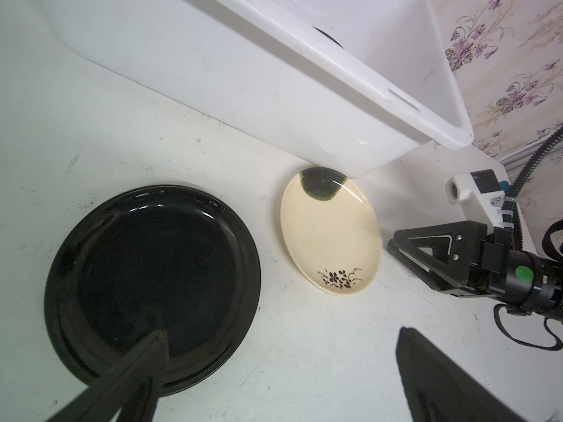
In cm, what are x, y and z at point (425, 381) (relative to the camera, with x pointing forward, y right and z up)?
(7.9, 4.8, -5.3)

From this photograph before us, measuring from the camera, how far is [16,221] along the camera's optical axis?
17.0 centimetres

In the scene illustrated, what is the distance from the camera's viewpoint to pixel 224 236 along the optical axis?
0.741 feet

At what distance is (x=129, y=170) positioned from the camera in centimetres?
21.8

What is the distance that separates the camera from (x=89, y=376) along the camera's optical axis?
0.149 m

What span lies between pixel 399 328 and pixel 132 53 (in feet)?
1.315

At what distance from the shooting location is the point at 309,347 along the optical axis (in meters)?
0.239

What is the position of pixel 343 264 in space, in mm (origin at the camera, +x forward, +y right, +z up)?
(291, 76, -61)

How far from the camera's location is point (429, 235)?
10.68 inches

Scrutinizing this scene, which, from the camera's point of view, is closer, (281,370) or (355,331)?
(281,370)

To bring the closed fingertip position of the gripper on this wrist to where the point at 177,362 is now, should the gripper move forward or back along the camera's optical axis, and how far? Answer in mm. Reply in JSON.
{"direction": "forward", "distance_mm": 83}

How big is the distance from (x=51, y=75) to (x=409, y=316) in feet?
1.518

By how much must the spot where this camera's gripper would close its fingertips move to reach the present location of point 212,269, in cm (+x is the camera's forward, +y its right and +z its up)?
(12.2, -6.4, 0.0)

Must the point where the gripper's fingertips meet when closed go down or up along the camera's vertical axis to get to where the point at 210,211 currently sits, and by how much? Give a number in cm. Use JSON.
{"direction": "up", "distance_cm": 5.0}

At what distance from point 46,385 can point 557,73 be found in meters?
0.930

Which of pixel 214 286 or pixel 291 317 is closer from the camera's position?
pixel 214 286

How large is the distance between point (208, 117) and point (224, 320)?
0.670ft

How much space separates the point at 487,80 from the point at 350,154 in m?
0.527

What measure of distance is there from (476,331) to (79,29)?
0.601 metres

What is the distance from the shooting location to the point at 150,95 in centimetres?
25.2

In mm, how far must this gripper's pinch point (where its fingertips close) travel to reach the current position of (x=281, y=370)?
154

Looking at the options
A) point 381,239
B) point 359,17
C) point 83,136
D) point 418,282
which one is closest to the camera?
point 83,136

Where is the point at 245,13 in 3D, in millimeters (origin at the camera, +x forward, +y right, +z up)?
(144, -22, 113)

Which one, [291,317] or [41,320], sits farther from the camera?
[291,317]

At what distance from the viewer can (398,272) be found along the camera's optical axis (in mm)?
334

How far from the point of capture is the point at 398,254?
12.92 inches

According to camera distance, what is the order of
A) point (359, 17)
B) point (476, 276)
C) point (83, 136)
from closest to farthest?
point (83, 136) → point (476, 276) → point (359, 17)
